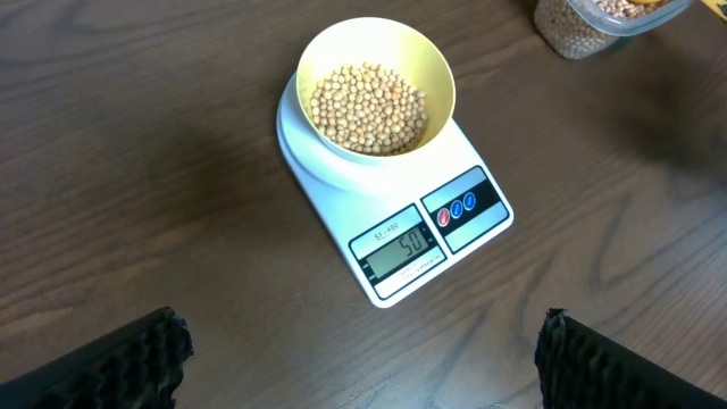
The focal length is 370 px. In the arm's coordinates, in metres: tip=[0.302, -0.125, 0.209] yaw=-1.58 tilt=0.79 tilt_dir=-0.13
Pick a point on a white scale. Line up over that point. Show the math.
White scale: at (410, 211)
Spot straight below the gripper: (332, 332)
Gap right in the picture ≈ 0.061 m
Gap up in the picture ≈ 0.097 m
Picture right, in the arm's axes = (cos(yaw), sin(yaw)) = (cos(-1.58), sin(-1.58)) = (-0.009, -1.000)
Picture up, in the arm's axes = (-sin(yaw), cos(yaw)) = (1.000, -0.009)
Move = gap right × picture right + gap up × picture up = 0.061 × (-0.009, -1.000) + 0.097 × (1.000, -0.009) = (0.096, -0.062) m
Target = tip + move = (0.302, -0.125) + (0.096, -0.062) = (0.398, -0.187) m
Distance to move = √(0.096² + (-0.062)²) = 0.114 m
Lined up before the move (within 0.02 m)? 0.114 ≥ 0.02, so no
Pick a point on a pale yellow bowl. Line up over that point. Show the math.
Pale yellow bowl: at (372, 40)
Spot straight below the gripper: (332, 332)
Gap right in the picture ≈ 0.020 m
Gap up in the picture ≈ 0.227 m
Picture right, in the arm's axes = (cos(yaw), sin(yaw)) = (cos(-1.58), sin(-1.58)) = (-0.009, -1.000)
Picture up, in the arm's axes = (-sin(yaw), cos(yaw)) = (1.000, -0.009)
Move = gap right × picture right + gap up × picture up = 0.020 × (-0.009, -1.000) + 0.227 × (1.000, -0.009) = (0.227, -0.022) m
Target = tip + move = (0.302, -0.125) + (0.227, -0.022) = (0.529, -0.147) m
Distance to move = √(0.227² + (-0.022)²) = 0.228 m
Lined up before the move (within 0.02 m)? 0.228 ≥ 0.02, so no
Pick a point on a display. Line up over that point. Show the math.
Display: at (407, 244)
Spot straight below the gripper: (332, 332)
Gap right in the picture ≈ 0.058 m
Gap up in the picture ≈ 0.070 m
Picture right, in the arm's axes = (cos(yaw), sin(yaw)) = (cos(-1.58), sin(-1.58)) = (-0.009, -1.000)
Picture up, in the arm's axes = (-sin(yaw), cos(yaw)) = (1.000, -0.009)
Move = gap right × picture right + gap up × picture up = 0.058 × (-0.009, -1.000) + 0.070 × (1.000, -0.009) = (0.069, -0.059) m
Target = tip + move = (0.302, -0.125) + (0.069, -0.059) = (0.371, -0.184) m
Distance to move = √(0.069² + (-0.059)²) = 0.091 m
Lined up before the move (within 0.02 m)? 0.091 ≥ 0.02, so no
